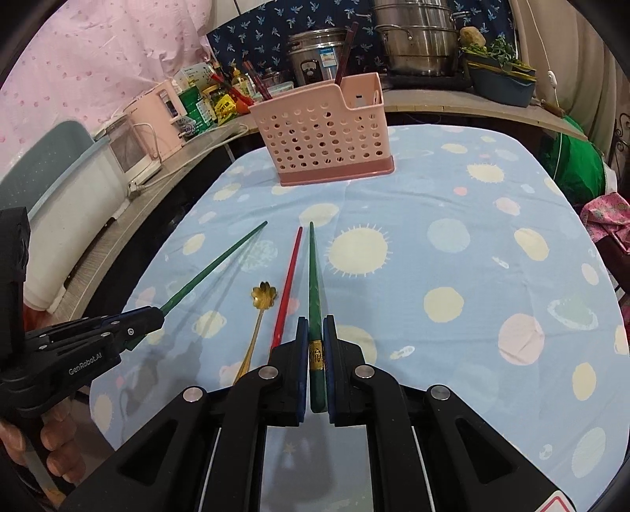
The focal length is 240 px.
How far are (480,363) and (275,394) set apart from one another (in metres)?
0.158

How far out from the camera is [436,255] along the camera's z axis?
0.707ft

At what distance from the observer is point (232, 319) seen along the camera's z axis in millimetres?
238

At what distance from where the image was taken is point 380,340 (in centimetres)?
18.3

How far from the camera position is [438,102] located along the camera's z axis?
0.454 meters

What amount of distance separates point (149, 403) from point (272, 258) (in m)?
0.226

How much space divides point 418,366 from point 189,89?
3.175 feet

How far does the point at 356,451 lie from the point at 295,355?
111mm

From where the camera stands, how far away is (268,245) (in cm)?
29.5

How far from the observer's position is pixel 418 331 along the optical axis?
0.581 ft

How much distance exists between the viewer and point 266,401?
6.7cm

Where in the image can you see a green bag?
(579,166)

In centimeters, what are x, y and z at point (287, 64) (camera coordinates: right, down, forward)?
(-14.3, -98.5, 89.4)

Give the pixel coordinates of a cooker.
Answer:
(315, 51)

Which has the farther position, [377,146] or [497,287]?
[377,146]

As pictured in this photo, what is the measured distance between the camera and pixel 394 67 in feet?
1.892

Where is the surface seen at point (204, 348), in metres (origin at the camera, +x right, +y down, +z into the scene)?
(-0.114, 0.086, 0.221)

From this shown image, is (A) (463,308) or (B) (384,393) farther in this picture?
(A) (463,308)

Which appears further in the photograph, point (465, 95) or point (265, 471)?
point (465, 95)
